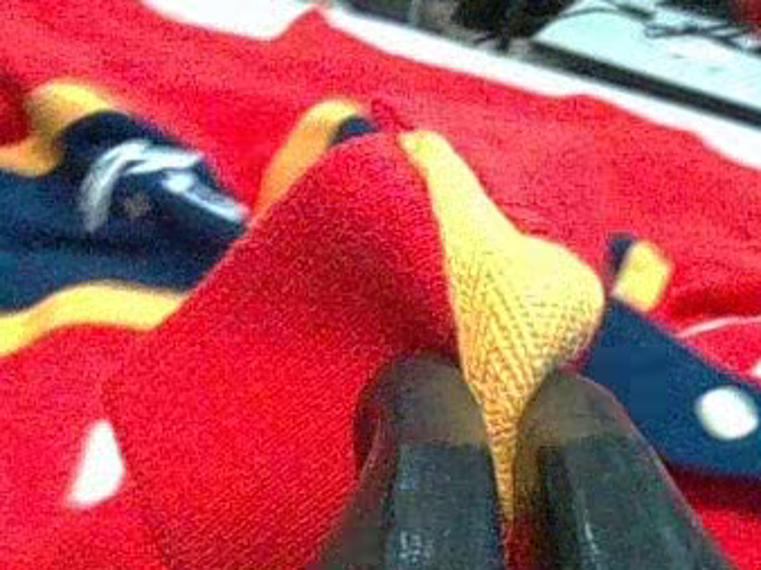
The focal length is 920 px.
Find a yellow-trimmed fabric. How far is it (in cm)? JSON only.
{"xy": [527, 300], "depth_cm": 9.2}
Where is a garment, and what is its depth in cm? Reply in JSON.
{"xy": [230, 339], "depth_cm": 11.9}
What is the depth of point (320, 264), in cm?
11.2
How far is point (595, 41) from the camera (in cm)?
91.4
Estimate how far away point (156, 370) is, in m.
0.123
